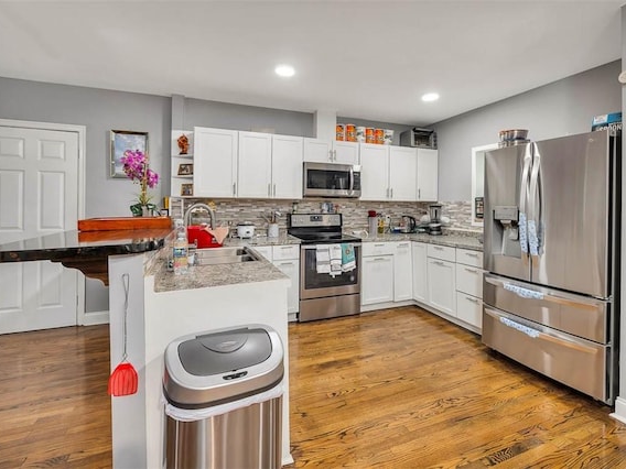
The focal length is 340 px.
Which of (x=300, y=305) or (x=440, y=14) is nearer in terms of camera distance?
(x=440, y=14)

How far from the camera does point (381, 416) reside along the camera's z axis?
6.60 ft

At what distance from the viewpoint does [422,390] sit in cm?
230

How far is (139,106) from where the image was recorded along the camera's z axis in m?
3.75

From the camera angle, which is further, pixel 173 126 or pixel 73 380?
pixel 173 126

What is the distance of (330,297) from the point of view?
12.5ft

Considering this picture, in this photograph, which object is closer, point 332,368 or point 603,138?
point 603,138

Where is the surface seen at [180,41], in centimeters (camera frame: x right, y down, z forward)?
(-98, -143, 255)

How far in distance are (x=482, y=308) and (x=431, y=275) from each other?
0.85 m

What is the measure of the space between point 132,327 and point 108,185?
2.94 metres

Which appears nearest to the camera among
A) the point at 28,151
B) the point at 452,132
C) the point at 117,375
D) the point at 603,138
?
the point at 117,375

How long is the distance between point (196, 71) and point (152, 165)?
1257 mm

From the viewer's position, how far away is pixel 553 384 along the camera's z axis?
236 cm

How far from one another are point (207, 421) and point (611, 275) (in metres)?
2.38

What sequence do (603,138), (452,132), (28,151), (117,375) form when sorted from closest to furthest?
(117,375) → (603,138) → (28,151) → (452,132)

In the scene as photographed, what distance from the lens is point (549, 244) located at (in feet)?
7.52

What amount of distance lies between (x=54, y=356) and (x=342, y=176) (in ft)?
10.7

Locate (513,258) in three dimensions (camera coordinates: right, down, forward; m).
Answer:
(1.57, 0.19, 2.59)

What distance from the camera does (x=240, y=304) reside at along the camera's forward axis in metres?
1.51

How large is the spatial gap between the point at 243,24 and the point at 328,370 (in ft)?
8.38

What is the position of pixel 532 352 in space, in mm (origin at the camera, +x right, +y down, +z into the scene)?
(1628, 876, 2433)

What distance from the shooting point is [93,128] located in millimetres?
3639

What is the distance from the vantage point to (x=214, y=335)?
52.8 inches
